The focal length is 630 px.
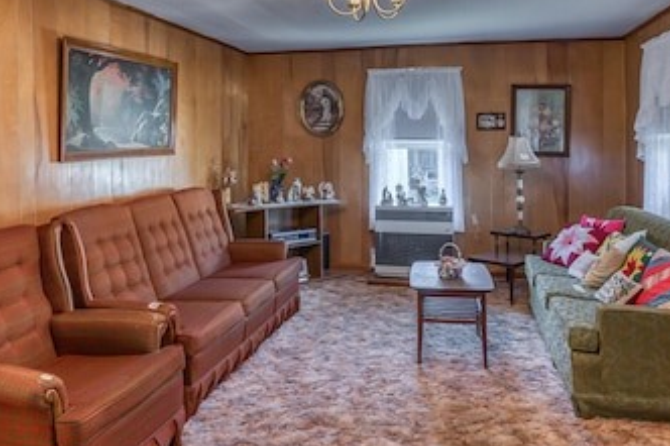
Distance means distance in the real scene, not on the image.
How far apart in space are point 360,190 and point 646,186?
2.79 meters

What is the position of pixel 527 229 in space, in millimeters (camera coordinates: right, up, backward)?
(1959, -47, -6972)

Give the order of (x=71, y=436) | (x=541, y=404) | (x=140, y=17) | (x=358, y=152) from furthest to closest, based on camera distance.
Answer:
(x=358, y=152), (x=140, y=17), (x=541, y=404), (x=71, y=436)

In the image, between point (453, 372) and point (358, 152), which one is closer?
point (453, 372)

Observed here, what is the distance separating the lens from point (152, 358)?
2.89 meters

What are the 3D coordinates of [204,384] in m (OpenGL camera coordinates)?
(-0.74, -0.90, -3.56)

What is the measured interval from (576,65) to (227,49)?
3.66 metres

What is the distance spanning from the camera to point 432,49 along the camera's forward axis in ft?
23.3

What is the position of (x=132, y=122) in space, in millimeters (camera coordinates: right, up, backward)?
(-1548, 767, -4630)

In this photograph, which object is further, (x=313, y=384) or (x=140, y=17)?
(x=140, y=17)

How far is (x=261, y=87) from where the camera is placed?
24.3 feet

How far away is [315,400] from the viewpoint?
3.69 meters

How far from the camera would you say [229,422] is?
11.0 ft

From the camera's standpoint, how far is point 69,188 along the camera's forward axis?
3.94 m

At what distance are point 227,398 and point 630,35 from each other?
5368 mm

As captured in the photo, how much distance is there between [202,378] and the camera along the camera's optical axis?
3.51 meters

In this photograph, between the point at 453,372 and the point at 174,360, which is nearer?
the point at 174,360

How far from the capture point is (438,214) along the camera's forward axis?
22.6 feet

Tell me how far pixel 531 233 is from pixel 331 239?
84.2 inches

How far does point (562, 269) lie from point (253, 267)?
98.3 inches

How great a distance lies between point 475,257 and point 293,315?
196 cm

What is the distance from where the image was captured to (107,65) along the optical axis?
4239 millimetres

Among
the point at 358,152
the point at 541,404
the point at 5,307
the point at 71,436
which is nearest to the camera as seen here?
the point at 71,436
